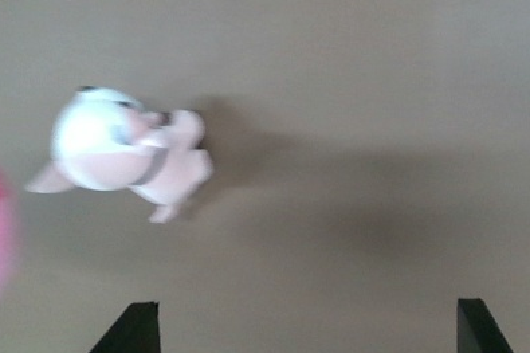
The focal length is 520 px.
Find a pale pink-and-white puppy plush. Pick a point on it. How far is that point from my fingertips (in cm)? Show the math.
Where the fingertips would meet: at (308, 309), depth ≈ 16.4 cm
Pale pink-and-white puppy plush: at (125, 152), depth ≈ 54.3 cm
Forward = object depth − fingertip depth = 54.3 − 16.4 = 37.9 cm
Right of the fingertips ≈ -21.7 cm
Down from the fingertips ≈ -2.6 cm
Total distance = √(forward² + right² + down²) = √(37.9² + (-21.7)² + (-2.6)²) = 43.7 cm
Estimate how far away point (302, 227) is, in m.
0.66
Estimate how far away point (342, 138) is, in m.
0.63
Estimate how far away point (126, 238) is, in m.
0.74
